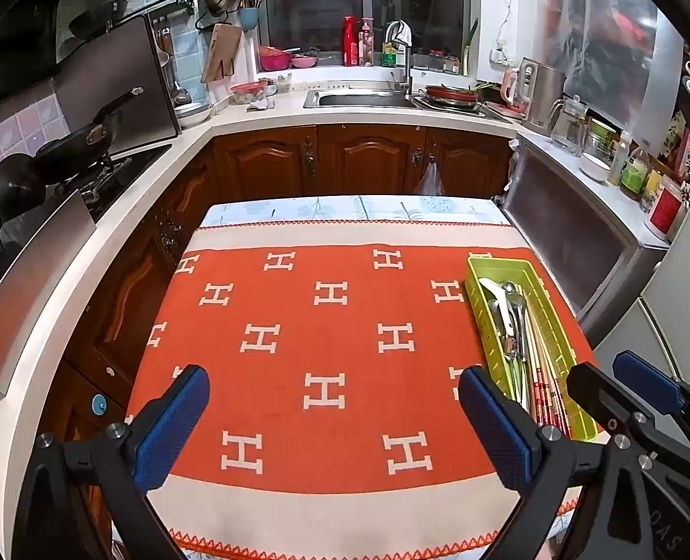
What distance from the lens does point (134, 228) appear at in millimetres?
477

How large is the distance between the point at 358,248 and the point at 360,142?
22.66 inches

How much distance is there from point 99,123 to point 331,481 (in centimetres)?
78.1

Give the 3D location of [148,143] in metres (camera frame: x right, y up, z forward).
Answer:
(-0.650, 0.463, 0.756)

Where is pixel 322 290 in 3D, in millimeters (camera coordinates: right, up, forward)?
(-33, -15, 431)

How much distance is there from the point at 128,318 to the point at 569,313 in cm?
80.7

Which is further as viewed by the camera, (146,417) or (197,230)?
(197,230)

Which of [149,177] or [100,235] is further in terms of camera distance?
[149,177]

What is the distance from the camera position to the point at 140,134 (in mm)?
721

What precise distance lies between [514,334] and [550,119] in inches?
37.86

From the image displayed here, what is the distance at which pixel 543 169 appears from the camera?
772 millimetres

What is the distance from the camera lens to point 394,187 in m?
1.031

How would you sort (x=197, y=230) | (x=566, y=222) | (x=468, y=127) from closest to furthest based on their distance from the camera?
(x=197, y=230) → (x=566, y=222) → (x=468, y=127)

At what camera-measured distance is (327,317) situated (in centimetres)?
39.6

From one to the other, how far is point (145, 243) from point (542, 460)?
0.681 metres

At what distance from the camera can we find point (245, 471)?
0.815 feet

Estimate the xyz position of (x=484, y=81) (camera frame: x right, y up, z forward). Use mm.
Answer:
(718, 1001, 1130)

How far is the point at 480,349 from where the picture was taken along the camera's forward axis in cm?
35.9

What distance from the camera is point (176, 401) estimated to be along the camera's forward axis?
3.14 inches

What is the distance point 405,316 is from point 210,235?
390 mm

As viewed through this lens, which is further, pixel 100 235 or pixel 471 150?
pixel 471 150

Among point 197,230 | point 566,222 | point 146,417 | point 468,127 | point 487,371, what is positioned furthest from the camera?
point 468,127

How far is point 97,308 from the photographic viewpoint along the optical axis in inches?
14.29
